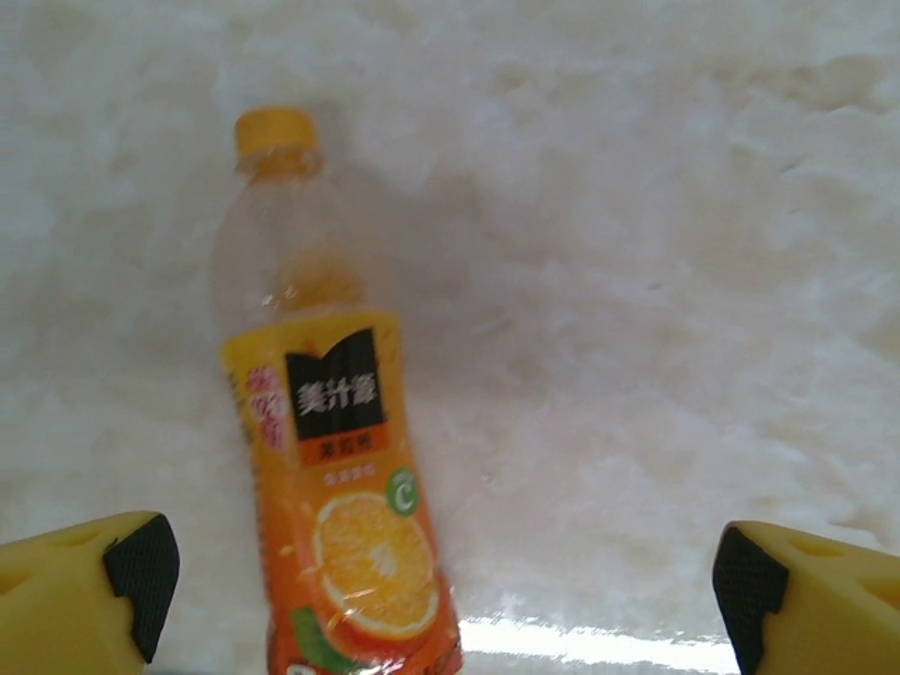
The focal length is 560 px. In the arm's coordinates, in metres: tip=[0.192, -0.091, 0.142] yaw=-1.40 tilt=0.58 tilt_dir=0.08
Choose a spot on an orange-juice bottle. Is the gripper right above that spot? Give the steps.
Orange-juice bottle: pixel (357, 591)
Going straight down, the gripper lands at: (425, 466)
Gap right in the picture ≈ -0.021 m
Gap up in the picture ≈ -0.030 m
Picture right, in the arm's axes = (cos(yaw), sin(yaw)) = (cos(-1.40), sin(-1.40)) = (0.170, -0.985)
Picture up, in the arm's axes = (-sin(yaw), cos(yaw)) = (0.985, 0.170)
Move = gap right * picture right + gap up * picture up = -0.021 * (0.170, -0.985) + (-0.030) * (0.985, 0.170) = (-0.033, 0.016) m
Goal = tip + move = (0.192, -0.091) + (-0.033, 0.016) = (0.159, -0.075) m
Length of the move = sqrt((-0.033)^2 + 0.016^2) = 0.037 m
Lined up (within 0.02 m)? 0.037 >= 0.02, so no
